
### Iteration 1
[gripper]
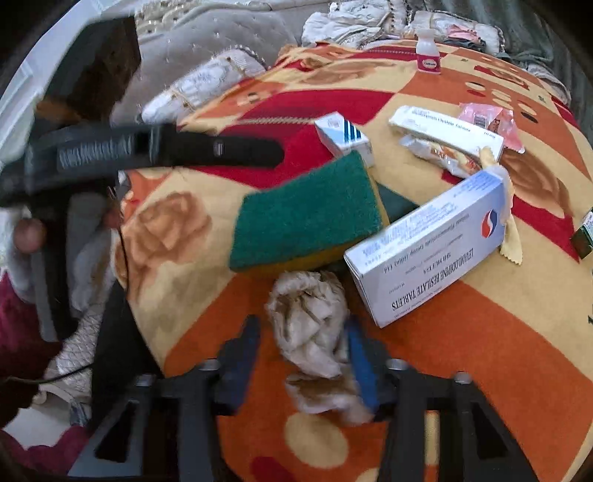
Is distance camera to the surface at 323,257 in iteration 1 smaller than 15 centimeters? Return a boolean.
true
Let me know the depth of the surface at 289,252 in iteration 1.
11.9 centimeters

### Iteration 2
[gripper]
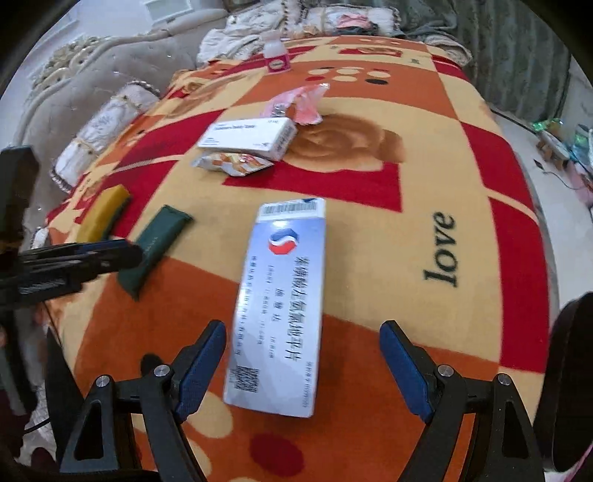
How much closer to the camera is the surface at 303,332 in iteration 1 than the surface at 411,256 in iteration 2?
2.3 centimeters
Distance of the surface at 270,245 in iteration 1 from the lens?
12.8 centimeters
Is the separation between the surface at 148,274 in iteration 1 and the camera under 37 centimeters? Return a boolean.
true
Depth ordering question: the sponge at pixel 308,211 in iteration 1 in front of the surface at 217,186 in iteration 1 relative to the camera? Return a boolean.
true
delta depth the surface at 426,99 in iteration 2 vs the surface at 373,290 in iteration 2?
8.8 centimeters
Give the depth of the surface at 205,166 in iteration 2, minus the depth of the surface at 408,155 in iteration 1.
2.8 centimeters
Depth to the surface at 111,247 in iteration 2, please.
12.9 centimeters
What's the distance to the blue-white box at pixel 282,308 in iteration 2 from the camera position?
11.2 centimeters
